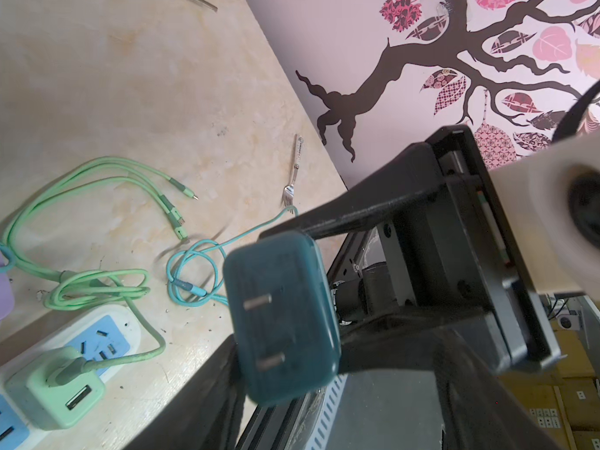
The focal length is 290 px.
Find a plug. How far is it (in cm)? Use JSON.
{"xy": [55, 398], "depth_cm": 17.4}
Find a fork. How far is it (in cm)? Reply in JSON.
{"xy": [299, 139], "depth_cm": 60.2}
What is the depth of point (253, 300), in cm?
8.1
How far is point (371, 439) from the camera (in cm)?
49.0
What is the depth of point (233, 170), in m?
0.441
